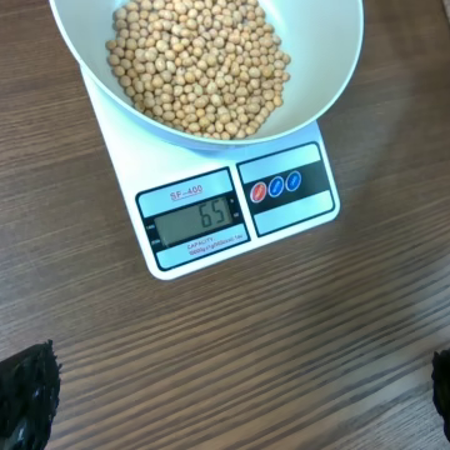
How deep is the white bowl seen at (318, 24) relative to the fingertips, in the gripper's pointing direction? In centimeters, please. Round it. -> 23 cm from the fingertips.
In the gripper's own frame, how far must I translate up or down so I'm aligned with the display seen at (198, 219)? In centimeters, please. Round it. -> In the gripper's frame, the vertical correction needed to align with the display seen at (198, 219) is 5 cm down.
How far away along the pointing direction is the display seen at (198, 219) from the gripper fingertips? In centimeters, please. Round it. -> About 18 cm along the axis.
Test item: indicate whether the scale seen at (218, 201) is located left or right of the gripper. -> Left, that's it.
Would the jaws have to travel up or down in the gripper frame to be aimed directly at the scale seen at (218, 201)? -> For pointing at the scale seen at (218, 201), the required vertical shift in the gripper's frame is down.
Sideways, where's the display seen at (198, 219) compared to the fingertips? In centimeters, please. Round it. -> Should be 4 cm to the left.
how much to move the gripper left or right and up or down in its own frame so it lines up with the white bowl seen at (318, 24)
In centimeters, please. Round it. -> Move 4 cm to the right and 7 cm up.
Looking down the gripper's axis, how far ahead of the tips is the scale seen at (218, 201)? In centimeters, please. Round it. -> The scale seen at (218, 201): 19 cm.
